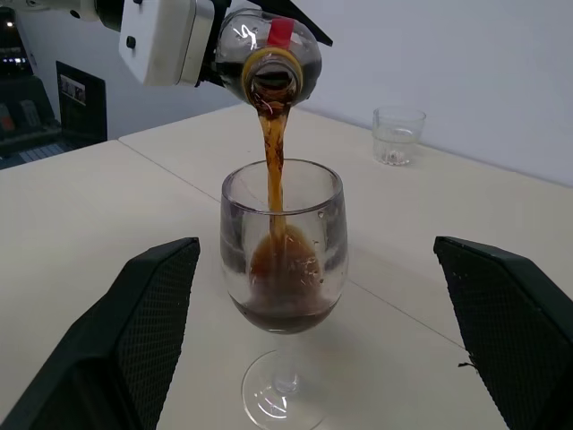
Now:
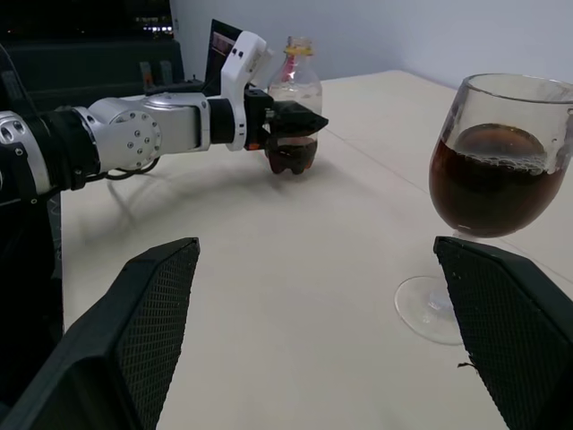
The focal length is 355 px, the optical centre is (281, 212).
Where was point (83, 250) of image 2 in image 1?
out of view
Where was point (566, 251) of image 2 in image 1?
[412, 282]
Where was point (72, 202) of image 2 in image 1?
out of view
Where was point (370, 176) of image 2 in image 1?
hidden
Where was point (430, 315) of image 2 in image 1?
[282, 401]
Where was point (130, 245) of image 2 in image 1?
out of view
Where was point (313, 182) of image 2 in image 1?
hidden
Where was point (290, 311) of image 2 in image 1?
out of view
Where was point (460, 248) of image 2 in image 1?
on the gripper
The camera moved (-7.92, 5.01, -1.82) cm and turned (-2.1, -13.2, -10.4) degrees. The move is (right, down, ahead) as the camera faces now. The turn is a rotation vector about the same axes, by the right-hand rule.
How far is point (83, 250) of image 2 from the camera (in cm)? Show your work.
Match in image 1: out of view, so can't triangulate
Estimated depth ≈ 31.9 cm
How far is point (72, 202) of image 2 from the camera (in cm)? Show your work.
Match in image 1: out of view, so can't triangulate
Estimated depth ≈ 37.8 cm
